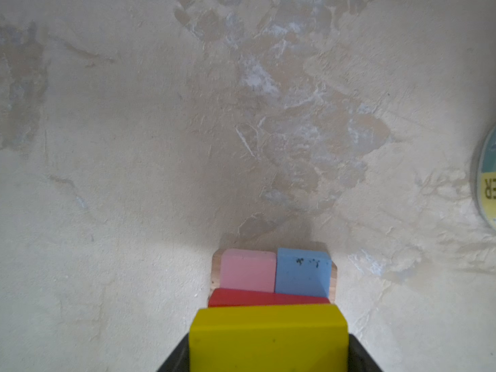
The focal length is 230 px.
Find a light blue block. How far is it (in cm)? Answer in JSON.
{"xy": [304, 268], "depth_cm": 12.0}
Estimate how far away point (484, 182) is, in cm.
13.9
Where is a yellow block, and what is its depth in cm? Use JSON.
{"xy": [270, 354], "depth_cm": 8.5}
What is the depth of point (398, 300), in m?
0.149
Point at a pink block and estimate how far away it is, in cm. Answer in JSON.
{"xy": [248, 268], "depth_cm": 12.0}
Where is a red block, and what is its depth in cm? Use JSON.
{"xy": [225, 298], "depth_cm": 11.0}
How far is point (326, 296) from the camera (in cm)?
12.0
